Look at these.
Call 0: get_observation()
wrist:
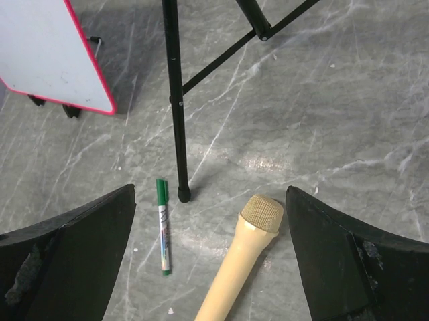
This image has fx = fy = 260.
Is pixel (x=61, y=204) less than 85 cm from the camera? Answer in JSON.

{"value": true}

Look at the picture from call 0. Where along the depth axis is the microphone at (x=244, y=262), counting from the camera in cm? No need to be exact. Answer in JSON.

{"value_cm": 30}

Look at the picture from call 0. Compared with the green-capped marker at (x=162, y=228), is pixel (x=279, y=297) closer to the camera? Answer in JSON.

{"value": true}

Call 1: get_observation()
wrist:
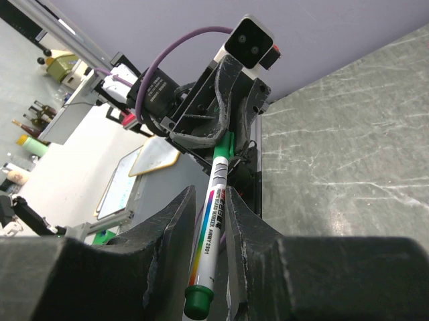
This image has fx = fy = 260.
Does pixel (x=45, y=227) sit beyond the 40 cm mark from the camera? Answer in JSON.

{"value": true}

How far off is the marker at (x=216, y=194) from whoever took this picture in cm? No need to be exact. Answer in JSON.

{"value_cm": 14}

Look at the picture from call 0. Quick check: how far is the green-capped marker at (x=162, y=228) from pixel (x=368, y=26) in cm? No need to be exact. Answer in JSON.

{"value_cm": 38}

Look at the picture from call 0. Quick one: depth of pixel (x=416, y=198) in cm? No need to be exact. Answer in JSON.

{"value_cm": 26}

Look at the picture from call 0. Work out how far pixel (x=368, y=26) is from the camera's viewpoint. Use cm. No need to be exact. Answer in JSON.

{"value_cm": 31}

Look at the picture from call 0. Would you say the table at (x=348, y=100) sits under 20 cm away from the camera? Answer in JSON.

{"value": false}

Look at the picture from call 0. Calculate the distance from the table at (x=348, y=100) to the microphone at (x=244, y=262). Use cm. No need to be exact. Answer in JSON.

{"value_cm": 22}

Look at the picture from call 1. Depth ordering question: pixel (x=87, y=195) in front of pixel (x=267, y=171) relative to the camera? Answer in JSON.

{"value": false}

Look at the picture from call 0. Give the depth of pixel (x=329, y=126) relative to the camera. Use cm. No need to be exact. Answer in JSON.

{"value_cm": 31}

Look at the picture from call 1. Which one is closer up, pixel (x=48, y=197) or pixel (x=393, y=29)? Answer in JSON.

{"value": "pixel (x=393, y=29)"}

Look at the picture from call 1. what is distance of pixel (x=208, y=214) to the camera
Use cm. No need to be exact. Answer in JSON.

{"value_cm": 12}

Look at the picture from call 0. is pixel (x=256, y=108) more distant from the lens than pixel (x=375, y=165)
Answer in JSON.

{"value": true}

